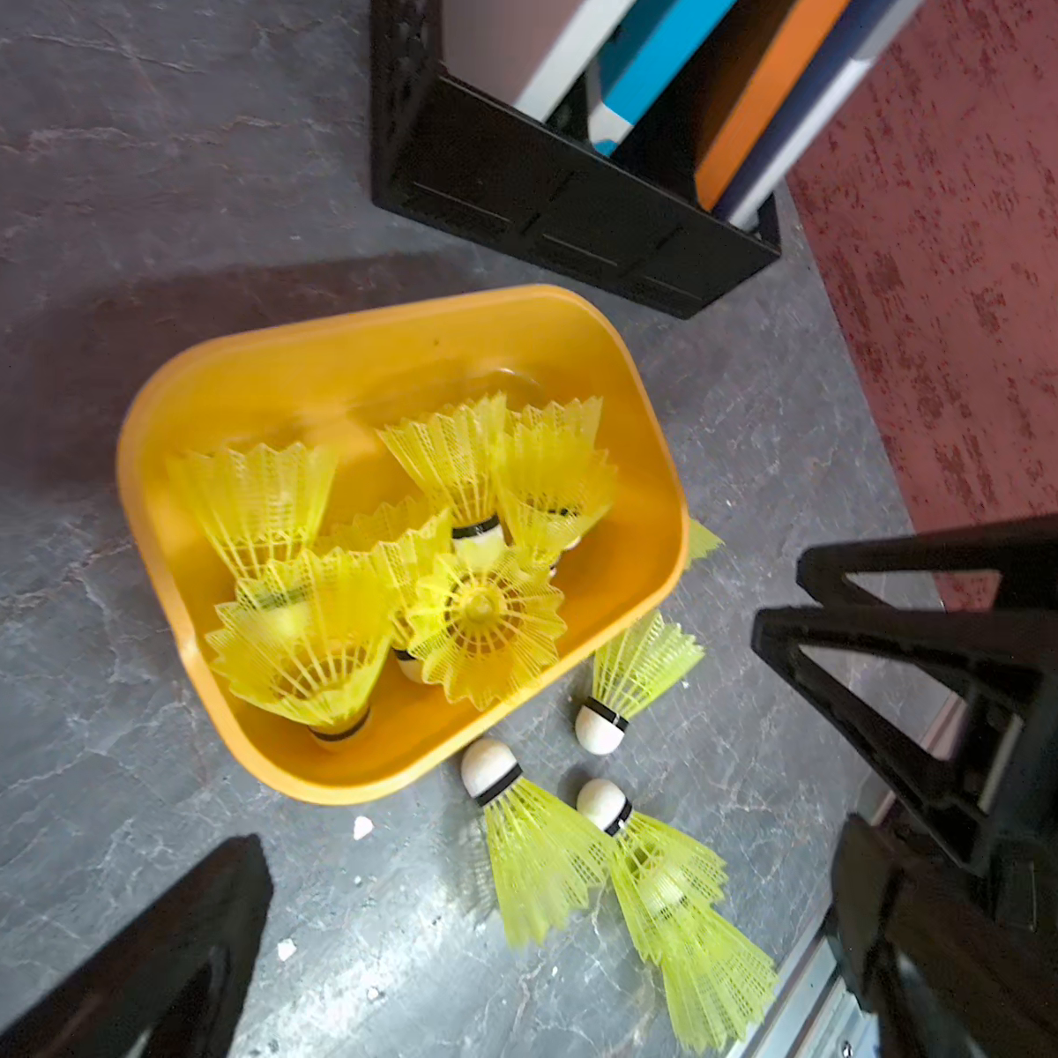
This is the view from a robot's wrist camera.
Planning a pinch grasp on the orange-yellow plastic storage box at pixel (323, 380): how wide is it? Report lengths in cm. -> 16.4 centimetres
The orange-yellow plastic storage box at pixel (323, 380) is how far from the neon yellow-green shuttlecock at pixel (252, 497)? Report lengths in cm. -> 6.9 centimetres
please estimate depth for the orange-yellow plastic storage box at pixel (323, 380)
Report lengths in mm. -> 266 millimetres
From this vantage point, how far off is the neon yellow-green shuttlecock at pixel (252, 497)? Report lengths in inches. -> 8.7 inches
